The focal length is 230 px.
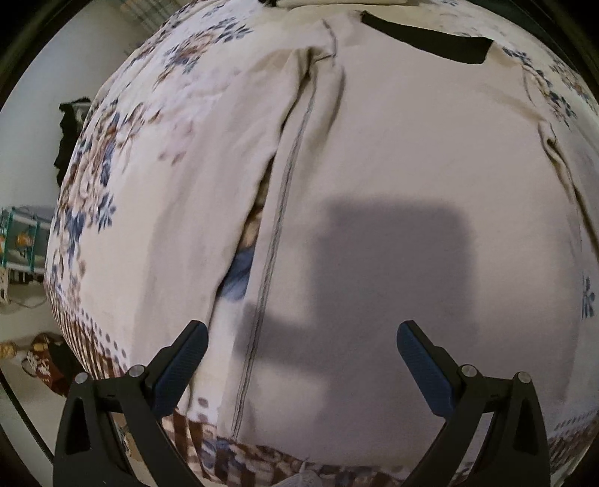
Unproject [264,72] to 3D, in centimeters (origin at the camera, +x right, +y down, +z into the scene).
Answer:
(-4.3, -21.3, 20.3)

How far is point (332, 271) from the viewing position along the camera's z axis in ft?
0.49

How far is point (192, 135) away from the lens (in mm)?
205

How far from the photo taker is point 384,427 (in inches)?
4.90

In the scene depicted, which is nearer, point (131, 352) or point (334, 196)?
point (334, 196)

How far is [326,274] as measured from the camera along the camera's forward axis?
5.93 inches

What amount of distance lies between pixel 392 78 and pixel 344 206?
0.16m

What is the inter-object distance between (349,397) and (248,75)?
336 mm

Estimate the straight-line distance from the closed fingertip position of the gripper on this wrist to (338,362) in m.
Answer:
0.04

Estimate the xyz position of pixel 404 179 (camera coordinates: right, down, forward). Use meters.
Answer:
(0.074, -0.054, 0.147)

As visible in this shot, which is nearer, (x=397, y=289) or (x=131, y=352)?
(x=397, y=289)

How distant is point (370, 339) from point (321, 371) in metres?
0.04

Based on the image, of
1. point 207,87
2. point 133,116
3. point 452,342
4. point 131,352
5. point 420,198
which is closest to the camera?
point 452,342

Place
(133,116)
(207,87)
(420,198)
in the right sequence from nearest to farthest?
(420,198) < (207,87) < (133,116)

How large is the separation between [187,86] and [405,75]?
0.28 metres

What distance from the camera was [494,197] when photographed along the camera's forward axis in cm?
12.8

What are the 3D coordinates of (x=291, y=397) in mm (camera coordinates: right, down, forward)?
(-7, 101, 142)

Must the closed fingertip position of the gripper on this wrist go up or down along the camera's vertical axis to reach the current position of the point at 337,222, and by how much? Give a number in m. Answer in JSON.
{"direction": "up", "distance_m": 0.057}

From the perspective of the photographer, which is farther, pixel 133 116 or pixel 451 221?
pixel 133 116

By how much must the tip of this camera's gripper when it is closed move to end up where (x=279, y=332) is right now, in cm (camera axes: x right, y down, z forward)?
(-1.5, 1.8, 2.0)

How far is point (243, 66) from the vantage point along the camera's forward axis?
0.700 ft

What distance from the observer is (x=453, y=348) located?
0.12 m

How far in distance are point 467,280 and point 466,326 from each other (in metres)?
0.03

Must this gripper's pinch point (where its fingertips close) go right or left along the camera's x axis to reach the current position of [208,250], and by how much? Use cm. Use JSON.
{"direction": "left", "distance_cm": 7.6}

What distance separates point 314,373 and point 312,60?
0.29 m

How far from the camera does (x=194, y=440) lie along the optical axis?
0.16 meters

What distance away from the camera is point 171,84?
9.50 inches
